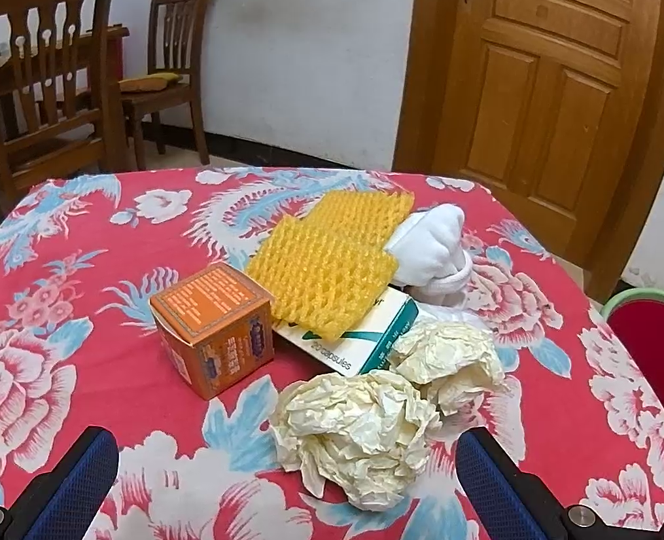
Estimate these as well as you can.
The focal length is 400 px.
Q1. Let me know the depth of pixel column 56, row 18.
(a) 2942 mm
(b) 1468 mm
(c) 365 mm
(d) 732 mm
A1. d

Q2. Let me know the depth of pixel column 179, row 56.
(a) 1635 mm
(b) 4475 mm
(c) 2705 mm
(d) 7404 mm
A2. a

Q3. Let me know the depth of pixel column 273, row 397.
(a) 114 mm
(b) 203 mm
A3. b

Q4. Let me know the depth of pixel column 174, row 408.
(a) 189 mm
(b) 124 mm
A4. a

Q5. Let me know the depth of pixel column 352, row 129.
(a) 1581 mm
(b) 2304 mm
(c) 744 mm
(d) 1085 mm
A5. a

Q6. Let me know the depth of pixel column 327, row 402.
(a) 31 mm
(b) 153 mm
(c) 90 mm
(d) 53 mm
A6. b

